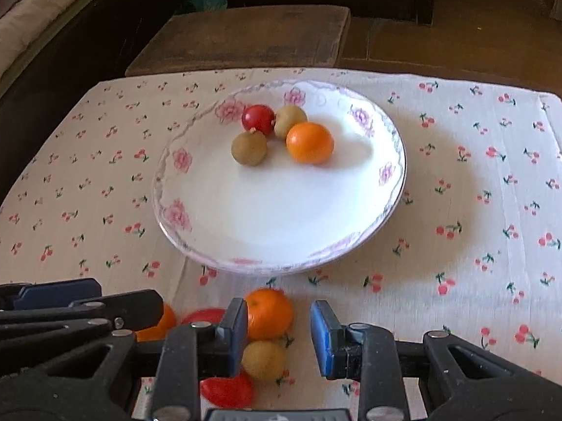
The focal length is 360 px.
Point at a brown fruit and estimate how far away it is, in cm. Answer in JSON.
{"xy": [263, 361], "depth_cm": 19.5}
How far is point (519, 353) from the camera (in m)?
0.18
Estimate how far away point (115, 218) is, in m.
0.29
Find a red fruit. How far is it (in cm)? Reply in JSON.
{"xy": [258, 118], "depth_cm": 29.3}
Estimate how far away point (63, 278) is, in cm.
26.9
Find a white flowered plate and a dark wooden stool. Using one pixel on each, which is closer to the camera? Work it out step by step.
White flowered plate: pixel (275, 227), depth ~ 25.9 cm
Dark wooden stool: pixel (245, 36), depth ~ 42.0 cm
Depths: 25.9 < 42.0
Closer to the camera: white flowered plate
